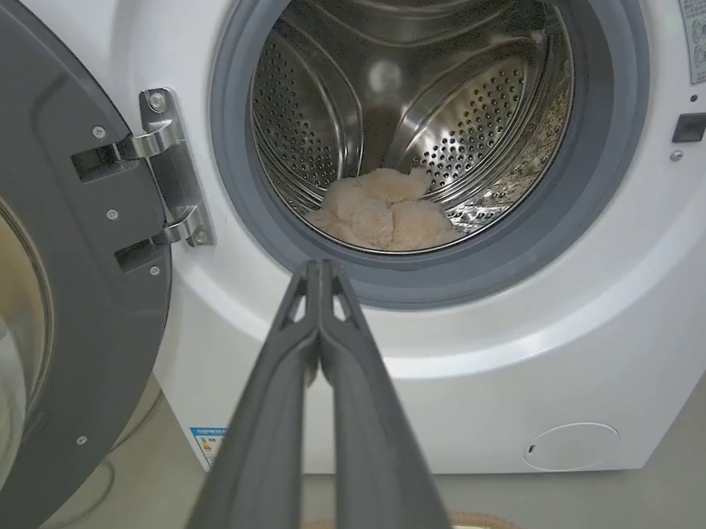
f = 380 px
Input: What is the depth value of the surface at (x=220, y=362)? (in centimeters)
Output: 42.3cm from the camera.
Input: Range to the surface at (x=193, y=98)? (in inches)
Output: 11.4in from the camera.
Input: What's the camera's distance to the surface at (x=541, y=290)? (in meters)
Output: The surface at (x=541, y=290) sits about 0.388m away.
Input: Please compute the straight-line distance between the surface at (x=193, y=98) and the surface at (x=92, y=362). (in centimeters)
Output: ~22.2cm
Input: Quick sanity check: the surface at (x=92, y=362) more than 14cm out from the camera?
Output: yep
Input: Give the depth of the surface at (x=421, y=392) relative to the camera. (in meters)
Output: The surface at (x=421, y=392) sits about 0.441m away.
